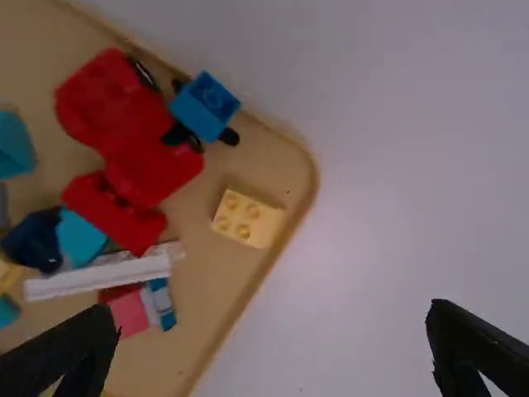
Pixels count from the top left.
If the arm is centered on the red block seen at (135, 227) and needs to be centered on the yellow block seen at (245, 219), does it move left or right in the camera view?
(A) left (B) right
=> (B)
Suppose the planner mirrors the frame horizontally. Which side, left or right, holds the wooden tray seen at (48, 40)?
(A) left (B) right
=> (B)
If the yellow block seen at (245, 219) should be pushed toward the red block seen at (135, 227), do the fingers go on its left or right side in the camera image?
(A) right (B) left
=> (A)
